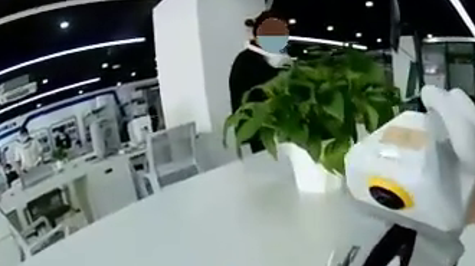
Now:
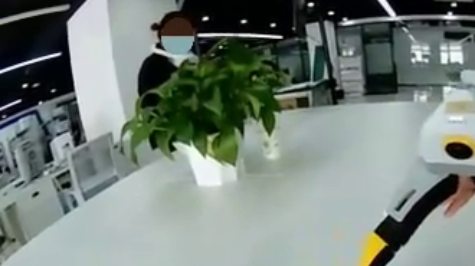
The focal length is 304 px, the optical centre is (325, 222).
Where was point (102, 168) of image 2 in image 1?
[180, 157]
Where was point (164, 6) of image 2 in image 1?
[254, 4]
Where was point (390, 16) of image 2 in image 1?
[474, 37]
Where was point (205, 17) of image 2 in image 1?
[292, 20]
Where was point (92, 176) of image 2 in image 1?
[168, 162]
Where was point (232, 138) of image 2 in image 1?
[346, 147]
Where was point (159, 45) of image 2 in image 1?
[253, 42]
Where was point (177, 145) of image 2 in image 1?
[285, 146]
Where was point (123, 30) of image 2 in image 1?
[210, 24]
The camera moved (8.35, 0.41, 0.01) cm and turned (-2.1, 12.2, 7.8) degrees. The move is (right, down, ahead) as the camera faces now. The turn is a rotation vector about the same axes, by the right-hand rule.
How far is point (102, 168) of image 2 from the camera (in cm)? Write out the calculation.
In image 1: (180, 157)
Lens distortion: too large to triangulate
Depth ≈ 200.2 cm
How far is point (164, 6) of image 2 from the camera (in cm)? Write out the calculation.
In image 1: (254, 4)
Lens distortion: too large to triangulate
Depth ≈ 253.4 cm
